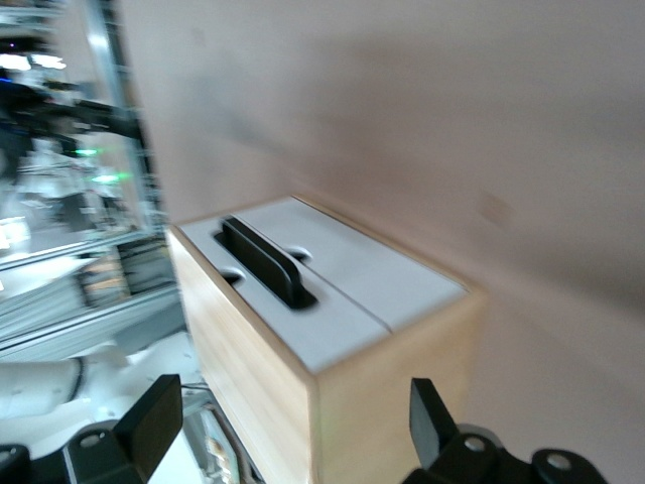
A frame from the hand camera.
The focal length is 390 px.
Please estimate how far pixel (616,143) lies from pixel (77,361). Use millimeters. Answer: 982 millimeters
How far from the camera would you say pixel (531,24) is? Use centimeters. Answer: 27.2 centimeters
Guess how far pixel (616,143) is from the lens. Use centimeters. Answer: 25.1 centimeters
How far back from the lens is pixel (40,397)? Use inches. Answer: 30.1 inches
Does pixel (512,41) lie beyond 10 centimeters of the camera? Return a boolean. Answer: True
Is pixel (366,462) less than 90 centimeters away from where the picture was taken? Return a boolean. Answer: True
